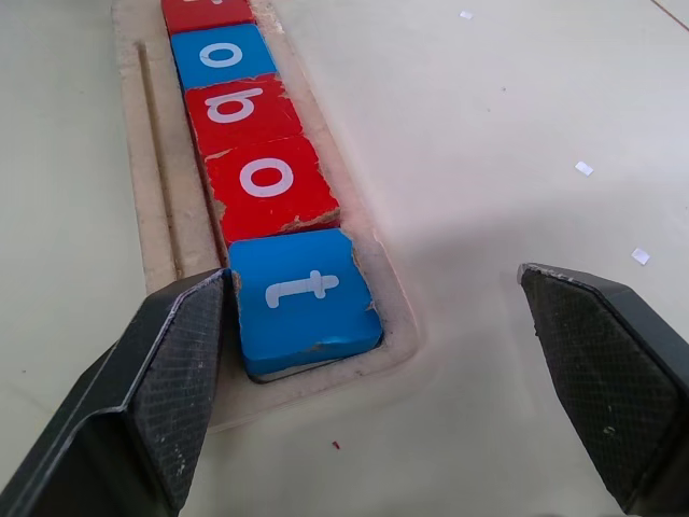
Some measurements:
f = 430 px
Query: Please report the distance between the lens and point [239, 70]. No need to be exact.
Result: 14 centimeters
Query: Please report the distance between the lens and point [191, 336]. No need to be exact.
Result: 7 centimeters
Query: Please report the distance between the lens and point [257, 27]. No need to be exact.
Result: 16 centimeters
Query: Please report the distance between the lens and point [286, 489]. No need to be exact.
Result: 9 centimeters
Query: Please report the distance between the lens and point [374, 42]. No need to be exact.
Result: 16 centimeters
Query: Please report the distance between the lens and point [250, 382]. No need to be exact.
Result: 9 centimeters
